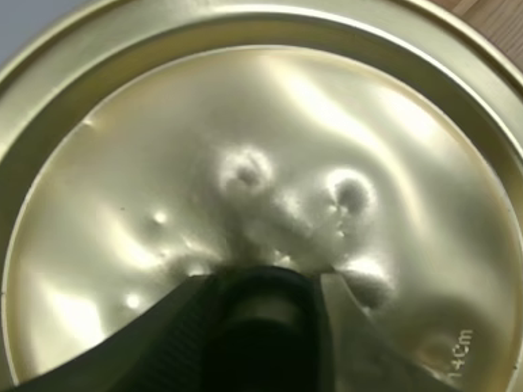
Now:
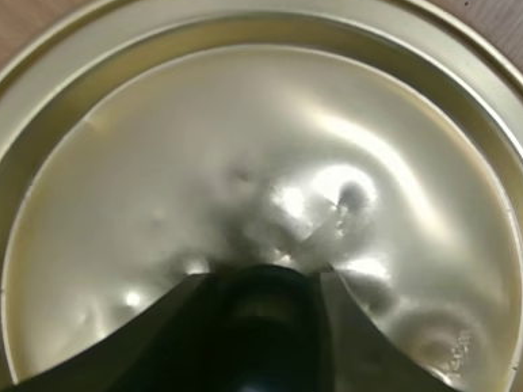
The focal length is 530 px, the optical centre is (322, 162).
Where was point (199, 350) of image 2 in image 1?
on the gripper
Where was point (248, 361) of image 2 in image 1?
moved
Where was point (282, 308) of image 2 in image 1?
on the gripper
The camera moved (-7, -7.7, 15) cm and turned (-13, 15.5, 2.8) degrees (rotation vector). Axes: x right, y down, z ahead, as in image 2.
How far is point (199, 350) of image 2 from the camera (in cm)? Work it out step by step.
Match in image 1: it moves with the camera, so can't triangulate
Estimated depth ~ 10.9 cm
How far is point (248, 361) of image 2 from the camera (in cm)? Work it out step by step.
Match in image 1: it moved, so can't triangulate
Estimated depth ~ 11.0 cm
